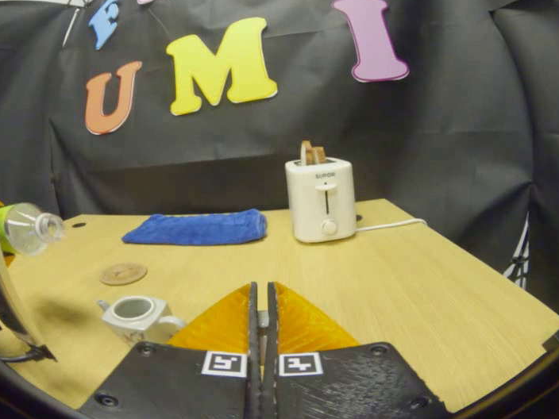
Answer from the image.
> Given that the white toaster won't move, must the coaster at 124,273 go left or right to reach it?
right
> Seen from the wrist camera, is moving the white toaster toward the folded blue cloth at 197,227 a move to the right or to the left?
left
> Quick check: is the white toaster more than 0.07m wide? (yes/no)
yes
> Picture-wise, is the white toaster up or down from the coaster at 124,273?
up
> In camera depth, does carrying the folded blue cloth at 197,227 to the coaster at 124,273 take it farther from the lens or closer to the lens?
closer
